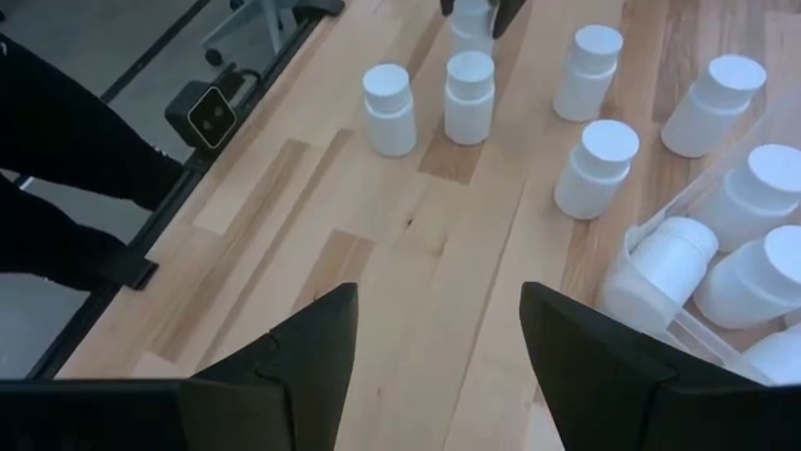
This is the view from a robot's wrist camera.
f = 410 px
Question: For the bottle at (x=716, y=100) to have a larger x coordinate than the white cap at (x=384, y=80), which way must the x-axis increase across the image: right or left?
Answer: Right

Question: Viewing this image upside down (turned, not mirrored), which side of the bottle at (x=716, y=100) is the white cap at (x=384, y=80) on, right or left?
Answer: Right

